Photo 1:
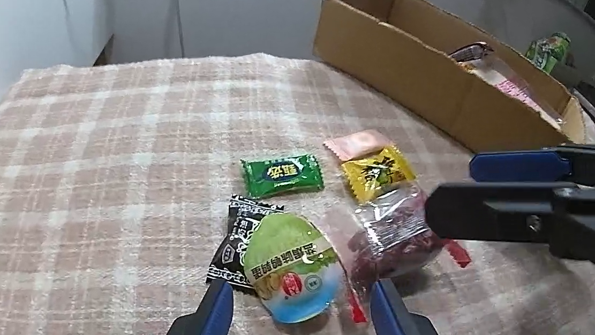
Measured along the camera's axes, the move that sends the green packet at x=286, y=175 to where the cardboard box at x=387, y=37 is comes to 8 cm to the right, 11 cm up and 5 cm forward.
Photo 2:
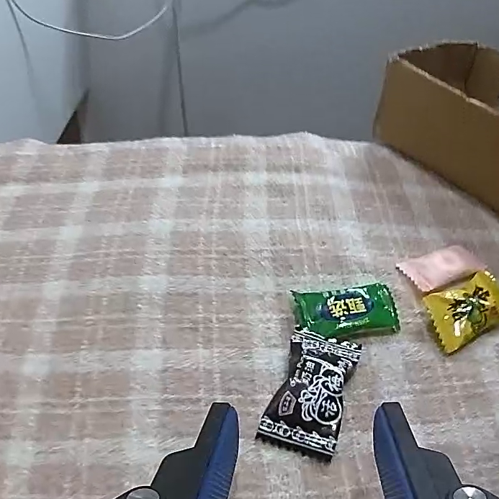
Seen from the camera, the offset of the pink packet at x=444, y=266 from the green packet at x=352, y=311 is 5 cm to the right, 2 cm up and 3 cm forward.
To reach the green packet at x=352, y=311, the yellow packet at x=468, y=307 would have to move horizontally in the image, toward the left.
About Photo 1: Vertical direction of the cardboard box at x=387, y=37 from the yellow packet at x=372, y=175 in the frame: up
